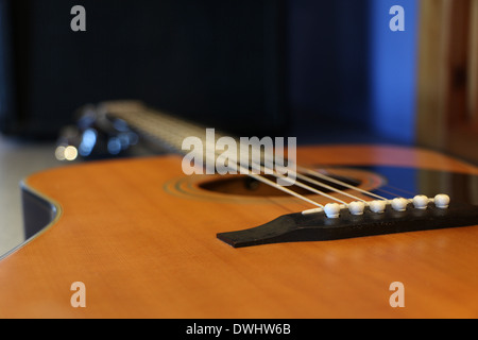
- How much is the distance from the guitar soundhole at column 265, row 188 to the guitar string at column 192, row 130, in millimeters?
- 146 millimetres
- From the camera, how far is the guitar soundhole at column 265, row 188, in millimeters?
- 633 millimetres
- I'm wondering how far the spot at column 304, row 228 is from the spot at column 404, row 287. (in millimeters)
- 65 millimetres
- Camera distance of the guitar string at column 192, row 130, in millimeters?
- 764 millimetres
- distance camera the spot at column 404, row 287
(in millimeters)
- 430 millimetres
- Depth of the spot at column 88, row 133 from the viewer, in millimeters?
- 891 millimetres
